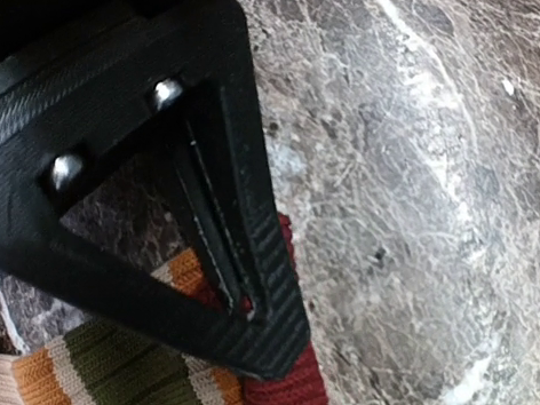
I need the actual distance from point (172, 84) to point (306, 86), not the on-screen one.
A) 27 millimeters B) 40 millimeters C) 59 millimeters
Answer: C
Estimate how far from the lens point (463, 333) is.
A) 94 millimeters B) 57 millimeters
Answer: A
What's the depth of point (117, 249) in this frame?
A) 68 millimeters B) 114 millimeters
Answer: B
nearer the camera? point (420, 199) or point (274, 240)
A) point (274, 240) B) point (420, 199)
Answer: A
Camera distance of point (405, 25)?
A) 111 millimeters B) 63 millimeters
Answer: A
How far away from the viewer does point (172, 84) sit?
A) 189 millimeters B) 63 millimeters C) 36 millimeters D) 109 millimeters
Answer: B
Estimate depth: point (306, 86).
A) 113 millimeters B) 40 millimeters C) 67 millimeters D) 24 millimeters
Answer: A
